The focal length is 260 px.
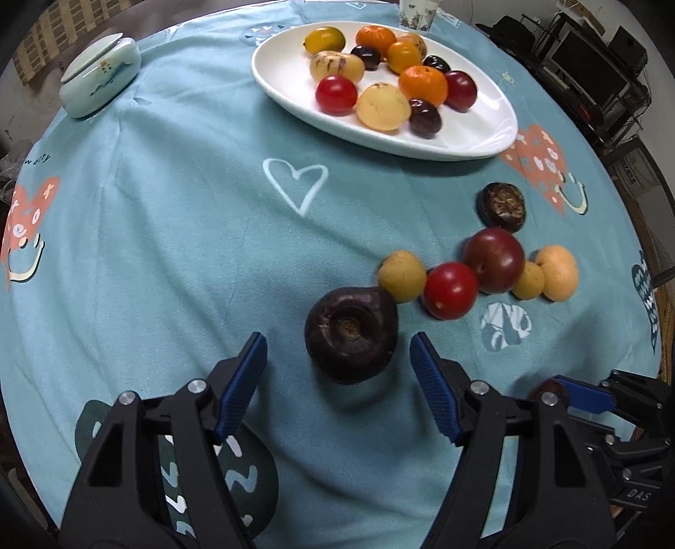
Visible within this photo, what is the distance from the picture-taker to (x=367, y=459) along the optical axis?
0.11m

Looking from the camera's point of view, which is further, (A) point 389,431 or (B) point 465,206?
(B) point 465,206

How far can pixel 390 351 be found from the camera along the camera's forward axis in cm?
11.4

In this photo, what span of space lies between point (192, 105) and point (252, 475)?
28.2 cm

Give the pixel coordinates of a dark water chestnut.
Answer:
(351, 334)

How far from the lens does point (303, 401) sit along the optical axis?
116mm

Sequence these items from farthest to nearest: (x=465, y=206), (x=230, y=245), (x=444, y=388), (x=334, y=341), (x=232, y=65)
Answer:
(x=232, y=65), (x=465, y=206), (x=230, y=245), (x=334, y=341), (x=444, y=388)

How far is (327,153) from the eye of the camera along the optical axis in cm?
16.7

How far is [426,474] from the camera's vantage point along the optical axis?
0.10 metres

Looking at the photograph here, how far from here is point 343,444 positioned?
0.11 metres

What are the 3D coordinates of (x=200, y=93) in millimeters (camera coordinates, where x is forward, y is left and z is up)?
(184, 134, 169)

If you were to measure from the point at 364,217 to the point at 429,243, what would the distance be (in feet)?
0.14

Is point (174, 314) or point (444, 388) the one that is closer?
point (444, 388)

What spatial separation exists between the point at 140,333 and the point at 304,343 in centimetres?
9.8

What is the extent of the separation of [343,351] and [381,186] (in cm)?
10.6

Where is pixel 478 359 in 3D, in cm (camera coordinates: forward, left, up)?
(13.2, -8.4, -5.5)

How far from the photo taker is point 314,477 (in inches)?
3.95

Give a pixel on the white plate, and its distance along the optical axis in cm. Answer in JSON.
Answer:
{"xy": [477, 139], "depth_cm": 18.5}

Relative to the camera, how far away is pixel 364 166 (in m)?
0.17
